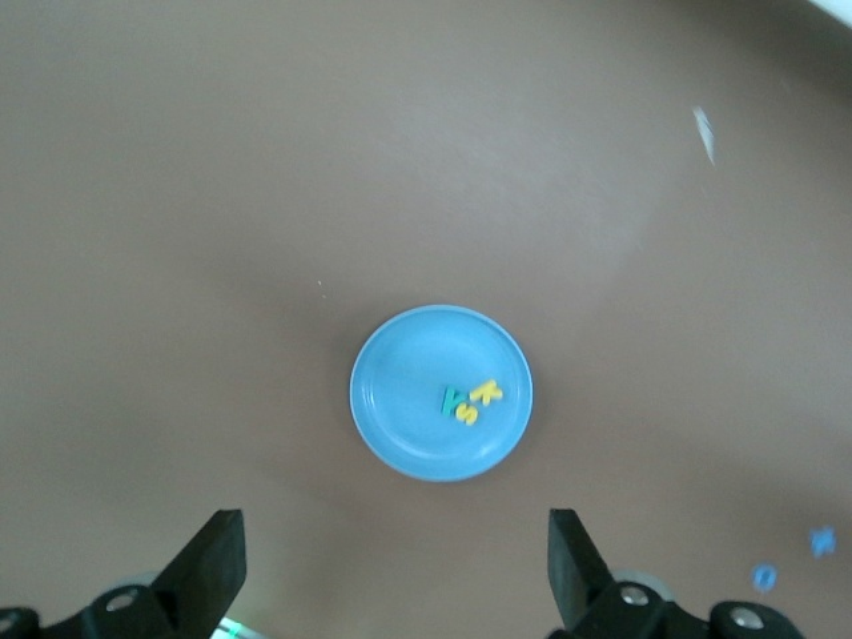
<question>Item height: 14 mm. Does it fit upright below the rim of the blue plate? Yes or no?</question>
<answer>yes</answer>
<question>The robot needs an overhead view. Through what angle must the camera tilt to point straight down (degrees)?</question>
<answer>10°</answer>
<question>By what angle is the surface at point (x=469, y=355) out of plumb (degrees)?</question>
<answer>89°</answer>
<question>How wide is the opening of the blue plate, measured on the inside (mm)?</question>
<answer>188 mm</answer>
